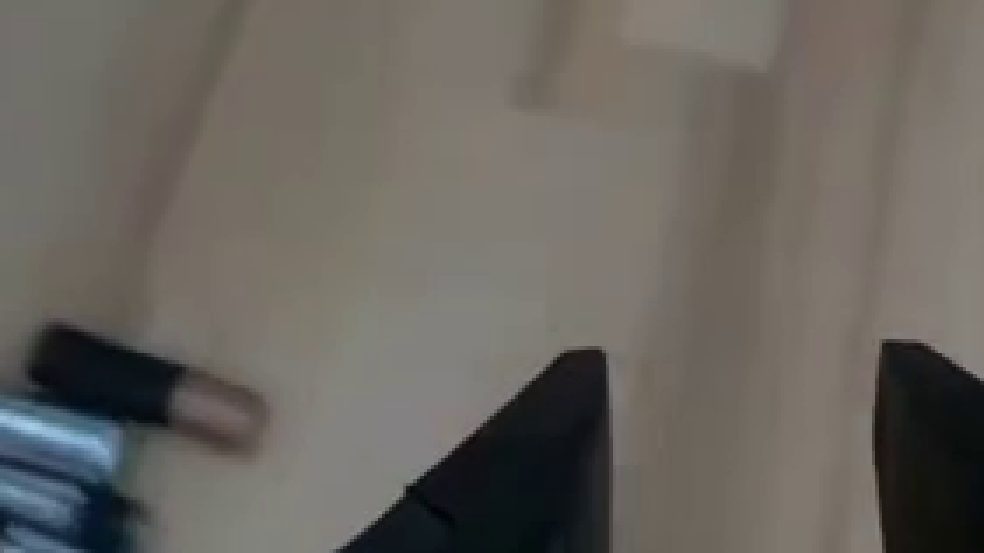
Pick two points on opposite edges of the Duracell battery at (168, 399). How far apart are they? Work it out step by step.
Actual span: about 5.0 cm
Endpoints: (33, 353), (262, 432)
Span in pixels = sqrt((262 - 33)^2 + (432 - 353)^2) = 242 px
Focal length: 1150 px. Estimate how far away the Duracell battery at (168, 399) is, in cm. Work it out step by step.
Distance = focal length * actual span / span in pixels = 1150 * 5.0 / 242 = 23.8 cm
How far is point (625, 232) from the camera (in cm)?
27.1
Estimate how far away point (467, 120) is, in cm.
27.8
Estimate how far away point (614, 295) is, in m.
0.265
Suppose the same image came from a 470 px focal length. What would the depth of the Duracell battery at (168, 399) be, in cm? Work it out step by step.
Distance = focal length * actual span / span in pixels = 470 * 5.0 / 242 = 9.7 cm
